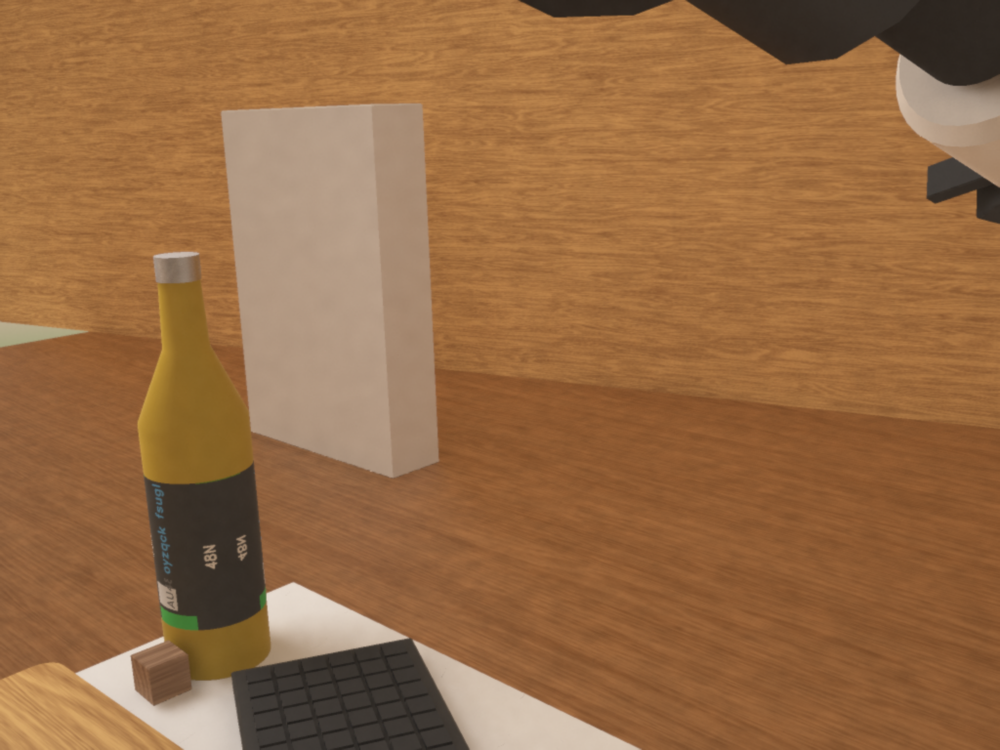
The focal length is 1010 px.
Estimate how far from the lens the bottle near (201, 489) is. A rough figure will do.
0.7 metres
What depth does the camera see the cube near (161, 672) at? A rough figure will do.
0.7 metres
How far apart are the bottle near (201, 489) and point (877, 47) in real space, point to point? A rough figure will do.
3.0 metres
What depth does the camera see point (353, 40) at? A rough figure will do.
4.0 metres
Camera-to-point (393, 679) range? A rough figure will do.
0.7 metres
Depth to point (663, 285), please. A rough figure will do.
3.6 metres
